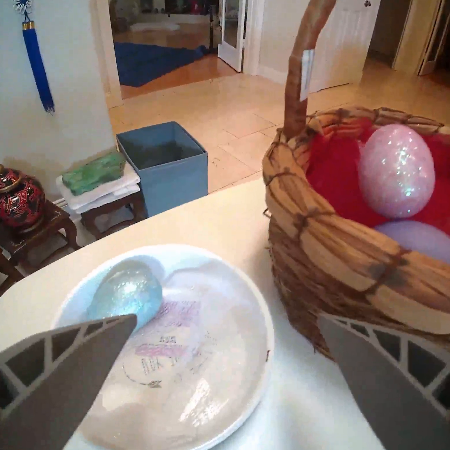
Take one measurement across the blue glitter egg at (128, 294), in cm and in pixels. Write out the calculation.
True size ~ 4.4 cm
Endpoints: (101, 281), (158, 309)
Size in pixels = sqrt((158 - 101)**2 + (309 - 281)**2) = 64 px
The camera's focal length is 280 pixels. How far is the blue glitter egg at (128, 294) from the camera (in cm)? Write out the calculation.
Depth = focal length * true size / size in pixels = 280 * 4.4 / 64 = 19.2 cm
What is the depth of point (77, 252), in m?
0.271
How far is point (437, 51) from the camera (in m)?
3.604
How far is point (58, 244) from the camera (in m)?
1.162
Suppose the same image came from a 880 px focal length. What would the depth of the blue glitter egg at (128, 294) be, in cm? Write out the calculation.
Depth = focal length * true size / size in pixels = 880 * 4.4 / 64 = 60.5 cm
